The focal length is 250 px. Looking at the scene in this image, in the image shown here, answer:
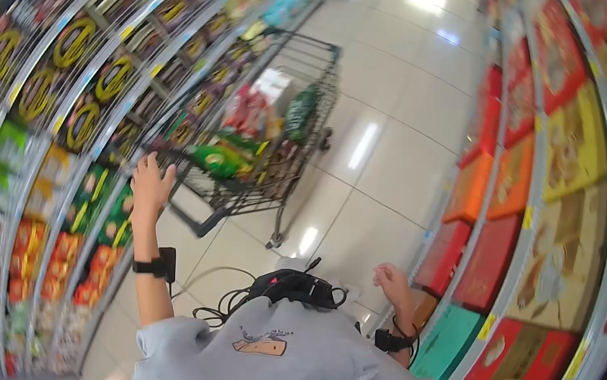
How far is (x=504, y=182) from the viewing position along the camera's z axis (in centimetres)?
86.9

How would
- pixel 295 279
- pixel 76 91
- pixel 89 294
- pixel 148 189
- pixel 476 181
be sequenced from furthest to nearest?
pixel 89 294
pixel 476 181
pixel 76 91
pixel 295 279
pixel 148 189

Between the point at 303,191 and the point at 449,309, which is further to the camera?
the point at 303,191

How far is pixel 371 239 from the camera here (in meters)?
1.694

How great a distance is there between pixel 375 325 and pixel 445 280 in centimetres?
61.0

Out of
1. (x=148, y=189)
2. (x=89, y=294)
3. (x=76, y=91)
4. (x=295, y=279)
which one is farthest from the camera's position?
(x=89, y=294)

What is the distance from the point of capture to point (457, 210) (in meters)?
1.138

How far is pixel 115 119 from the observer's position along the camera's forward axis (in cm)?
102.7

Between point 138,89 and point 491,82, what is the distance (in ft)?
7.681

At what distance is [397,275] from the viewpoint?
0.554 m

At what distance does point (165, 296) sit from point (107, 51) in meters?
1.177

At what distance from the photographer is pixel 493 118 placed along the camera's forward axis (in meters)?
1.188

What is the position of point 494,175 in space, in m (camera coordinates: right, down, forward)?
(0.939, -0.051, 0.964)

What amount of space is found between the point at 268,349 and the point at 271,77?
1.185 metres

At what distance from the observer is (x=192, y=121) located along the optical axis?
1482 millimetres

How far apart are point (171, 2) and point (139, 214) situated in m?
1.252

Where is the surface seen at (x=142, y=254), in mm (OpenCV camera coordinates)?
(-271, 115, 356)

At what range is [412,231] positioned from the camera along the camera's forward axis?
1588 millimetres

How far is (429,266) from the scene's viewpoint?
119.4 cm

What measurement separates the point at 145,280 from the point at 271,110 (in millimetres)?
922

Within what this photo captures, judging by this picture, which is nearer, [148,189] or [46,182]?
[148,189]

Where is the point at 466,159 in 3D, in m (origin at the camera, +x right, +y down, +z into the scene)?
(1.036, -0.169, 1.331)

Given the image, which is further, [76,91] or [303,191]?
[303,191]
